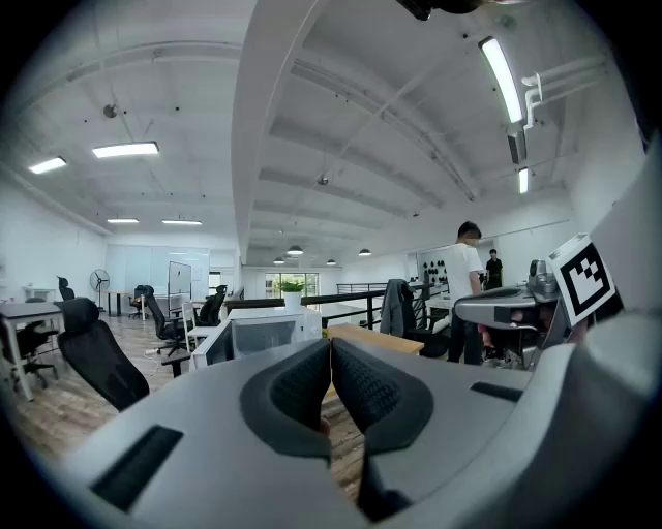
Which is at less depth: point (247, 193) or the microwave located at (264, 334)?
The microwave located at (264, 334)
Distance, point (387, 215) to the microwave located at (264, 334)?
21.9 ft
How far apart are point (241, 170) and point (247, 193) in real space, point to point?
1.5 ft
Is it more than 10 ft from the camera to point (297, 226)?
Yes
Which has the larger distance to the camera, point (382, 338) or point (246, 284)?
Point (246, 284)
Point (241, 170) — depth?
4.1 ft
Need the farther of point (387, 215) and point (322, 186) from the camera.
Point (387, 215)
